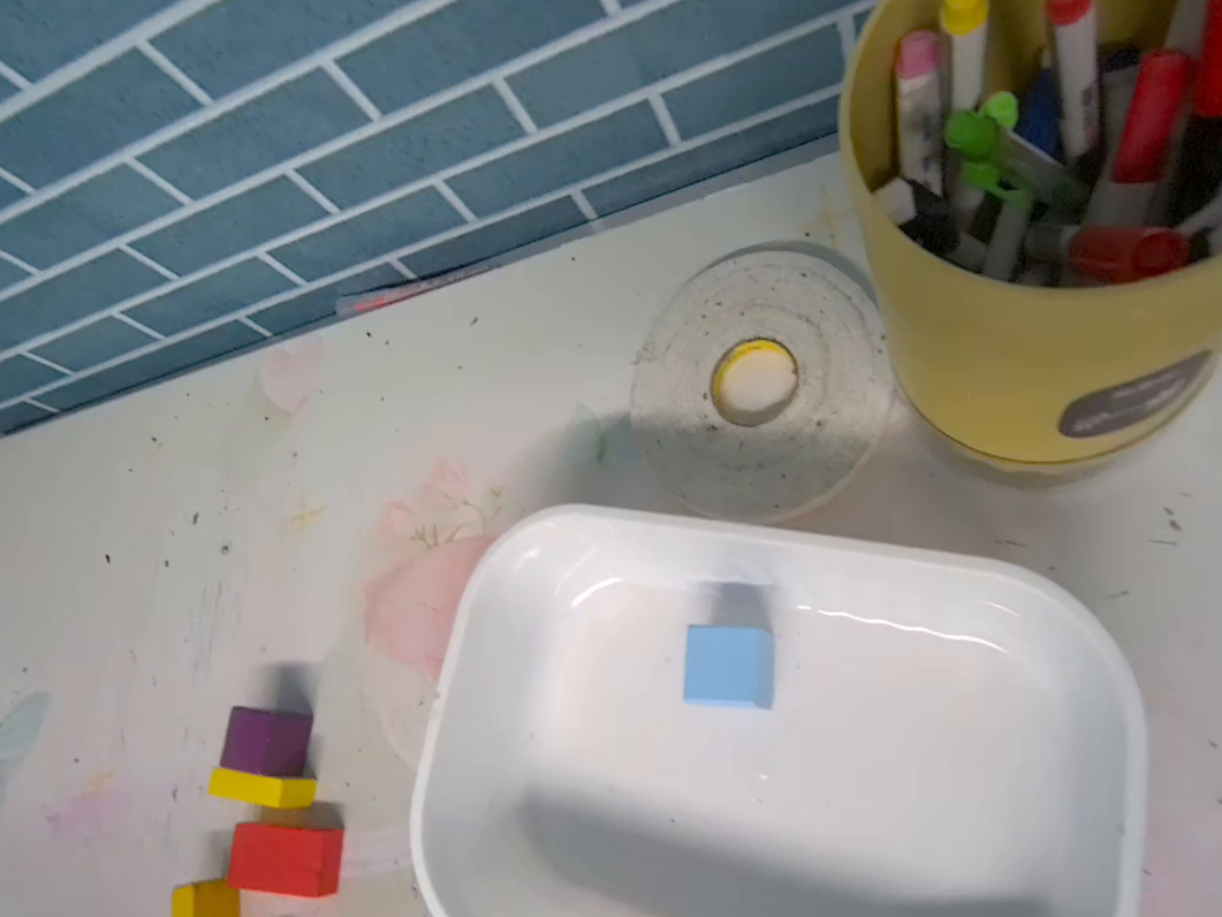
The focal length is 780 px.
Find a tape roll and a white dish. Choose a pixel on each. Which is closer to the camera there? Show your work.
Tape roll: at (773, 307), depth ≈ 37.6 cm
White dish: at (766, 883), depth ≈ 31.6 cm
Depths: 31.6 < 37.6
Answer: white dish
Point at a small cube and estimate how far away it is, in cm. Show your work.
Pixel: (727, 652)
Edges: (686, 664), (772, 668)
Size in pixels = √((772 − 686)² + (668 − 664)²) = 86 px
True size ≈ 3.4 cm
Depth = focal length × true size ÷ size in pixels = 780 × 3.4 ÷ 86 = 30.8 cm
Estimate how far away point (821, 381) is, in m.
0.356
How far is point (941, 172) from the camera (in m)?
0.236
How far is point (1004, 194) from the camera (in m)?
0.233
